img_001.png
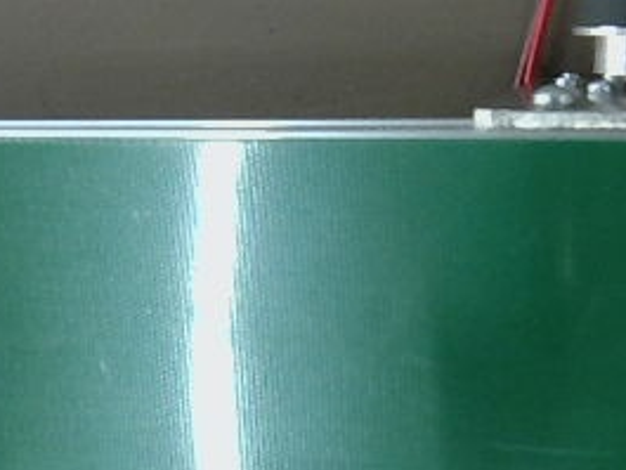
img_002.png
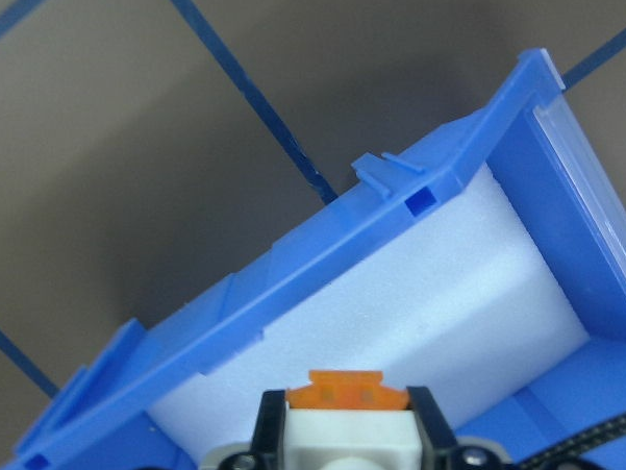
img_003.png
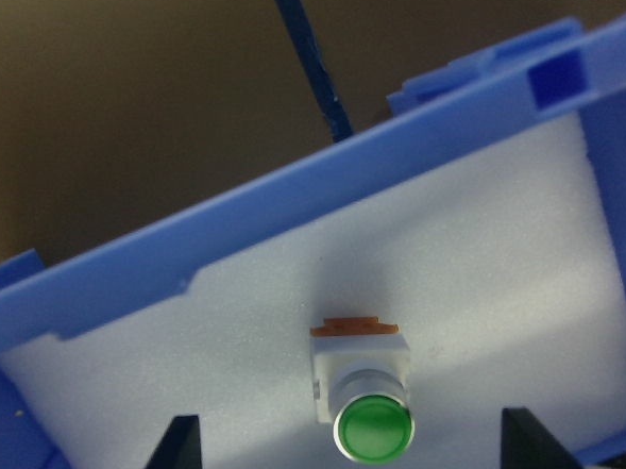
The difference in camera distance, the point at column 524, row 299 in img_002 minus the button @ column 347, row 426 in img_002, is 177 millimetres.
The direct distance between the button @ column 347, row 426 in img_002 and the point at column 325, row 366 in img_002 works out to 183 millimetres.
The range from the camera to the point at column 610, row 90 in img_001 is 186 millimetres.
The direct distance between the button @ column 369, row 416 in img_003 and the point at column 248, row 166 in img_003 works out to 120 millimetres.
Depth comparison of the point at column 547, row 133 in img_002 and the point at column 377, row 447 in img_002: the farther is the point at column 547, row 133 in img_002.
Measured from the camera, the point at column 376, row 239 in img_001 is 180 millimetres away.
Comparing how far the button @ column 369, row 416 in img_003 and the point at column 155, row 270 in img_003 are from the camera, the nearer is the point at column 155, row 270 in img_003.
